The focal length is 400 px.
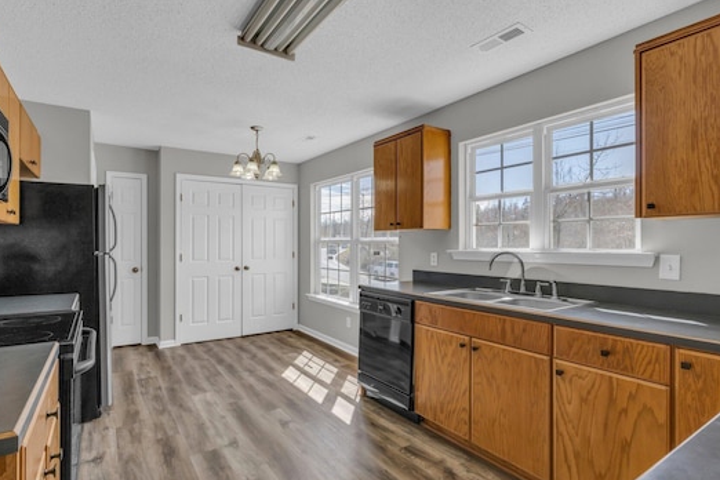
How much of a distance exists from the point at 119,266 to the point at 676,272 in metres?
5.13

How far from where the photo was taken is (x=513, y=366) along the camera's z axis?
222 centimetres

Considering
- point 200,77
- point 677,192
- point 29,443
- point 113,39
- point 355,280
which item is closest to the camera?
point 29,443

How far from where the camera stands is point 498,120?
9.95 ft

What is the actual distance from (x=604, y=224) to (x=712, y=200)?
0.75 meters

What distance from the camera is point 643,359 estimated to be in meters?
1.74

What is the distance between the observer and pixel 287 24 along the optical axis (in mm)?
2050

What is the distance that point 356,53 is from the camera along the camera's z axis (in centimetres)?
247

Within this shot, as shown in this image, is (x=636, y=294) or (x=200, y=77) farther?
(x=200, y=77)

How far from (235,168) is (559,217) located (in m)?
2.56

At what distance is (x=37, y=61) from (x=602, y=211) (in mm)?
3657

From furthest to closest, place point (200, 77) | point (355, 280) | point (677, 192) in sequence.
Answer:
point (355, 280) → point (200, 77) → point (677, 192)

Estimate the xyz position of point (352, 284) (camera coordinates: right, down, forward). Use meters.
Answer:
(-0.10, 0.54, 4.74)

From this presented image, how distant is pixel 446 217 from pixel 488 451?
1743mm

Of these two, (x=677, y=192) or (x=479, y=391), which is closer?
(x=677, y=192)

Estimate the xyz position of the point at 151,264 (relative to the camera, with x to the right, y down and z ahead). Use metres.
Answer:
(-2.63, 0.30, 4.81)

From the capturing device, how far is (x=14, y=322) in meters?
1.73

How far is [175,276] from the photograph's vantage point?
470cm

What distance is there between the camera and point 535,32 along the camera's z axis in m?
2.29

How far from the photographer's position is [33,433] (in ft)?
3.06

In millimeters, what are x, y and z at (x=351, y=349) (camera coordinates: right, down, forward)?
(-115, 1256, 4526)

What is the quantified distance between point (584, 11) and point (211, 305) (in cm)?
461

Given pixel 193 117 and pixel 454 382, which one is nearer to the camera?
pixel 454 382
